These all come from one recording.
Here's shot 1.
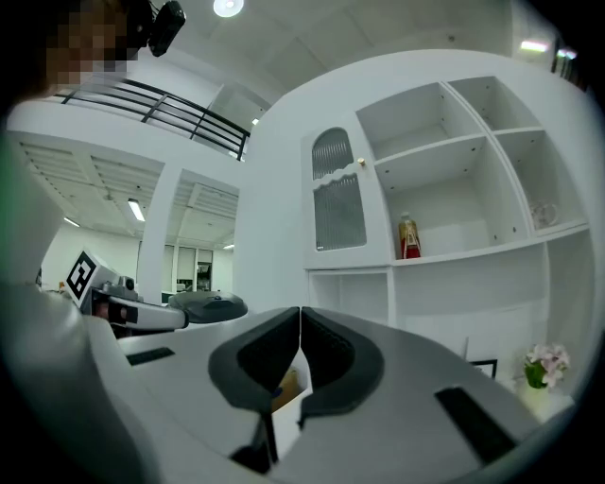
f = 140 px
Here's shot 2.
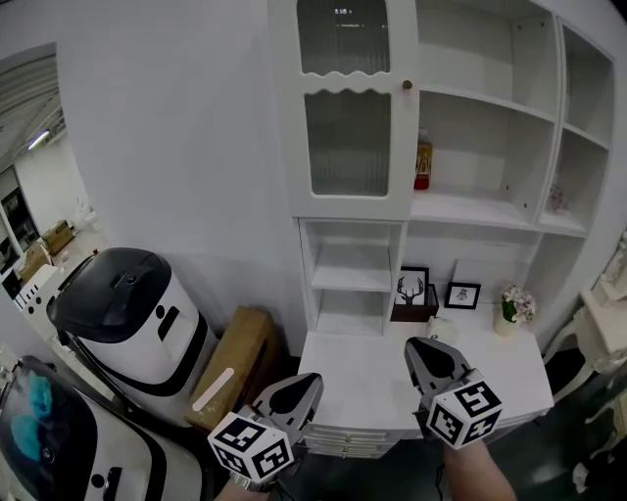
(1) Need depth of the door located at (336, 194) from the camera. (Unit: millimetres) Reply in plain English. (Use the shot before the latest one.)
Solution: It's about 479 mm away.
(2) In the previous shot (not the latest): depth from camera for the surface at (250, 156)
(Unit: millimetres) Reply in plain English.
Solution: About 1901 mm from the camera.
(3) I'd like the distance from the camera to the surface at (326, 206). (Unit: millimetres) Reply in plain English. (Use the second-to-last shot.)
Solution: Estimated at 499 mm.
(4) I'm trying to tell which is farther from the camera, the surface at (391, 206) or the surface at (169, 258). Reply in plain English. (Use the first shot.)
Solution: The surface at (169, 258) sits farther back.
